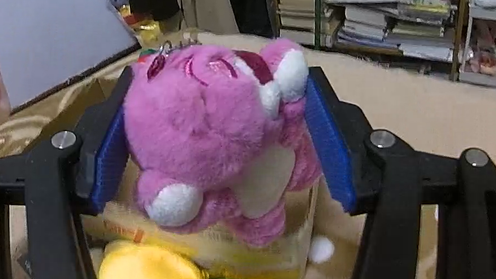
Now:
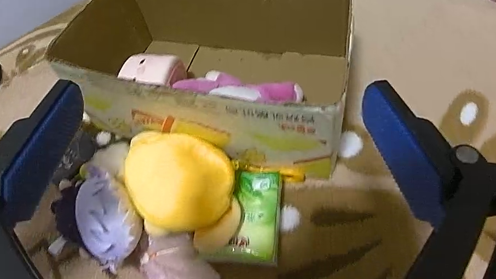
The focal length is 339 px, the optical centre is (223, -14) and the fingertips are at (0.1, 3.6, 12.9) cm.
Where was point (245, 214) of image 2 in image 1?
out of view
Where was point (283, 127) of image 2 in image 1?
[248, 249]
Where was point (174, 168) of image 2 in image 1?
out of view
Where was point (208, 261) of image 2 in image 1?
out of view
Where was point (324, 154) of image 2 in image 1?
[290, 266]
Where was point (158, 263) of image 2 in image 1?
out of view
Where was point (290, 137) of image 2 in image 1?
[255, 255]
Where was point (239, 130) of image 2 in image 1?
[205, 248]
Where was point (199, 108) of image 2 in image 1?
[165, 228]
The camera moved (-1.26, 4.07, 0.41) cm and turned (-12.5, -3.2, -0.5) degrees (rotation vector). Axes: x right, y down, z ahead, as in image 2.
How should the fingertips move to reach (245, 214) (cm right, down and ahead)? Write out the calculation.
In image 1: out of view, so can't triangulate
Depth by eye ≈ 19.9 cm
Right of the camera ≈ 1.5 cm
Down from the camera ≈ 16.0 cm
Offset = (right, down, depth) - fingertips = (1.5, 16.0, 19.9) - (0.1, 3.6, 12.9) = (1.4, 12.4, 7.0) cm
Is that point where the fingertips would close? no
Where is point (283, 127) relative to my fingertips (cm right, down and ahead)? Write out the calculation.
In image 1: (248, 249)
Lens distortion: large, but it has little effect on this depth
Corrected for the turn = (248, 249) rotated by (12.5, 3.2, 0.5) degrees = (261, 147)
Disparity in x = 261 - 283 = -22 px
Pixels from centre = 261 - 223 = 38 px
Depth = (focal length × move right - pixels from centre × move ahead) / disparity = (339 × (-1.26) - 38 × 0.41) / (-22) = (-427.14 - 15.58) / (-22) = -442.72 / (-22) = 20.1 cm
Right of the camera ≈ 3.8 cm
Down from the camera ≈ 9.0 cm
Offset = (right, down, depth) - fingertips = (3.8, 9.0, 20.1) - (0.1, 3.6, 12.9) = (3.7, 5.4, 7.2) cm
Is that point where the fingertips would close? no
